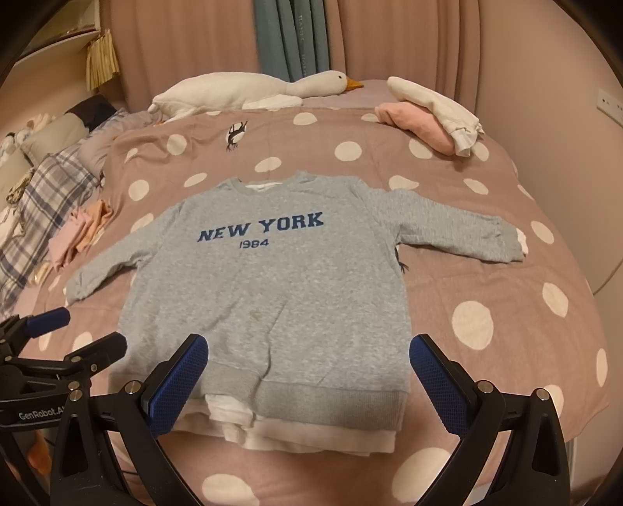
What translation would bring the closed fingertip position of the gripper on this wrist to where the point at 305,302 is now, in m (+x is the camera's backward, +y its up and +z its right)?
(-0.158, -0.006, -0.008)

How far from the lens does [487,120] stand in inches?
36.22

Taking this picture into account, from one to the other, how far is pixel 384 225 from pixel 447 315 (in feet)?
0.52

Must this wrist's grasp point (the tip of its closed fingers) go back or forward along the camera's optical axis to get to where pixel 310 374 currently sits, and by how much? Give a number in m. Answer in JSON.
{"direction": "forward", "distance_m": 0.097}

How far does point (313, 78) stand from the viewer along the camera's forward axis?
0.78 m

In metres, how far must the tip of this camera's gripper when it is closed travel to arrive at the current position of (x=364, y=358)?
0.12

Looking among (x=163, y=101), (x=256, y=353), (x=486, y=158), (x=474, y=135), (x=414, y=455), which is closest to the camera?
(x=414, y=455)

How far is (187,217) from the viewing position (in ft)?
1.41

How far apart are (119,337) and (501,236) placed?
1.666 ft

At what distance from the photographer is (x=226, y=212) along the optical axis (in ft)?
1.43

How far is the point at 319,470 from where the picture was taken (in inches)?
6.41

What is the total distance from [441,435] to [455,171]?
0.56 m

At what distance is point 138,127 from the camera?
79.6 cm

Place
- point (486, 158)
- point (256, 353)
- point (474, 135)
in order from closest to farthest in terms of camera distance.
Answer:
point (256, 353), point (474, 135), point (486, 158)

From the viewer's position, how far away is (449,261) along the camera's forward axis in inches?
12.28

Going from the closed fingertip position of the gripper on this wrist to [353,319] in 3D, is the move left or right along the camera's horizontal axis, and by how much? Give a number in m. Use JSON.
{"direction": "right", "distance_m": 0.044}

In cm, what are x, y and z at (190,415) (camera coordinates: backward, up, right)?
(-18.7, -15.0, -12.2)

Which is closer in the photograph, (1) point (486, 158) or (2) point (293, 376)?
(2) point (293, 376)

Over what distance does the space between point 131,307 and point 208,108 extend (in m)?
0.68

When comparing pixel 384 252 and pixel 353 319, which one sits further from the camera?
pixel 384 252

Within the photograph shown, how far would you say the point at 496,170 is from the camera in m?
0.47

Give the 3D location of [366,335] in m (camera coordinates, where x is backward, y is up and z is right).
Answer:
(-0.237, -0.071, 0.058)

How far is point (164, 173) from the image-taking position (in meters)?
0.57

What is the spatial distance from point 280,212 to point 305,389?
0.973 feet

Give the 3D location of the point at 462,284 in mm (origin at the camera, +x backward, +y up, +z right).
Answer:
(-284, -24, 208)

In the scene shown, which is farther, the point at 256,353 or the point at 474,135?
the point at 474,135

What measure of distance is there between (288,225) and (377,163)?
281mm
